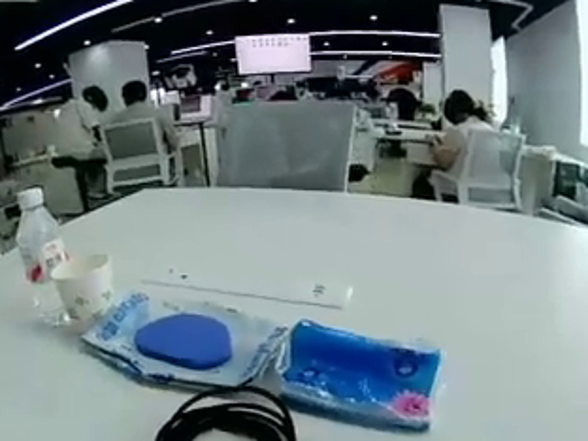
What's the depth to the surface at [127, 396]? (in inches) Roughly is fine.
13 in.
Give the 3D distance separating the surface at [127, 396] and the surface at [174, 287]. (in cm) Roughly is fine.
24 cm.
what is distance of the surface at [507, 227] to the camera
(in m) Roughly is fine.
0.89 m.
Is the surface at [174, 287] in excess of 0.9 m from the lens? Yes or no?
No.
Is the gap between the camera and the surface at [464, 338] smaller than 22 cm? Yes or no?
No.
